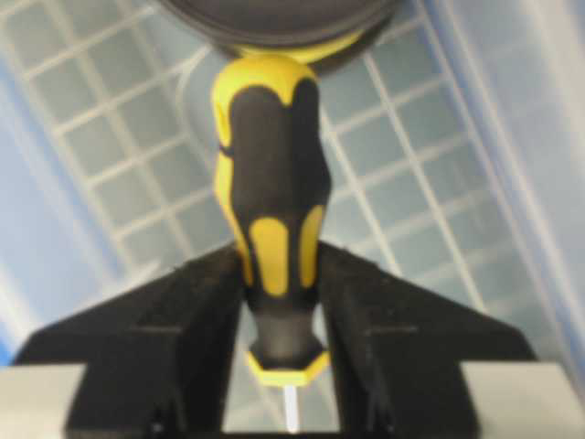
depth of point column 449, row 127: 9 inches.
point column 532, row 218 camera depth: 10 inches.
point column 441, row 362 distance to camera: 3 inches.
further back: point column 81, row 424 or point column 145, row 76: Point column 145, row 76.
